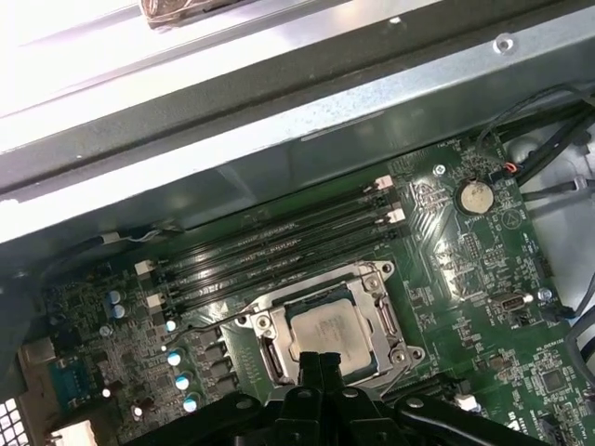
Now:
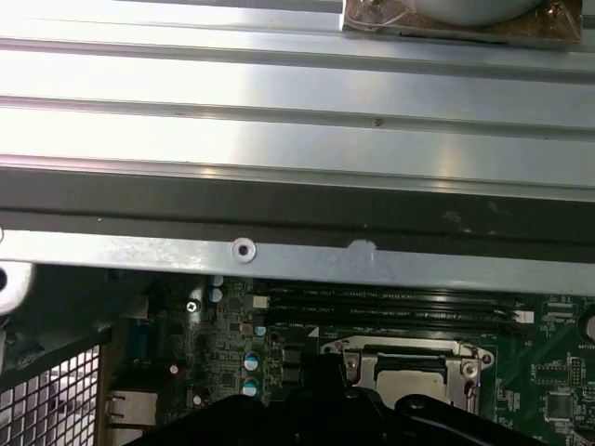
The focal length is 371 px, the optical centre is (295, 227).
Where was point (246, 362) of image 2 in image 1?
[169, 360]
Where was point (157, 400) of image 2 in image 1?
[93, 426]
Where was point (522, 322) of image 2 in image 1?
[395, 222]
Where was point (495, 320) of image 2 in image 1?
[381, 230]
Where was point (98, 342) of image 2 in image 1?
[12, 395]
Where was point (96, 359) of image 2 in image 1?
[14, 411]
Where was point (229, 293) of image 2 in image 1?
[134, 304]
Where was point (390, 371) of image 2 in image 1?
[300, 314]
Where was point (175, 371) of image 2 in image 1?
[108, 394]
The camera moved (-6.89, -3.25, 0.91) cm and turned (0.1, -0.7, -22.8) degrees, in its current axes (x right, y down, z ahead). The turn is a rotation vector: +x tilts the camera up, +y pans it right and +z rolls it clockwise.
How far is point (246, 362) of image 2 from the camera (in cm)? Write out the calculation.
Match in image 1: (169, 360)
Lens distortion: small
Without the rotation = (169, 360) rotated by (-0.1, 0.7, 22.8) degrees = (132, 302)
Disparity in x = 132 - 246 = -114 px
Pixels from centre = 132 - 295 = -163 px
Depth = (focal length * move right - pixels from centre * move ahead) / disparity = (371 * (-6.89) - (-163) * 0.91) / (-114) = (-2556.19 - (-148.33)) / (-114) = -2407.86 / (-114) = 21.1 cm
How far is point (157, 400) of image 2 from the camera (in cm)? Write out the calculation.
Match in image 1: (93, 426)
Lens distortion: small
Without the rotation = (93, 426) rotated by (-0.1, 0.7, 22.8) degrees = (38, 333)
Disparity in x = 38 - 157 = -119 px
Pixels from centre = 38 - 295 = -257 px
Depth = (focal length * move right - pixels from centre * move ahead) / disparity = (371 * (-6.89) - (-257) * 0.91) / (-119) = (-2556.19 - (-233.87)) / (-119) = -2322.32 / (-119) = 19.5 cm
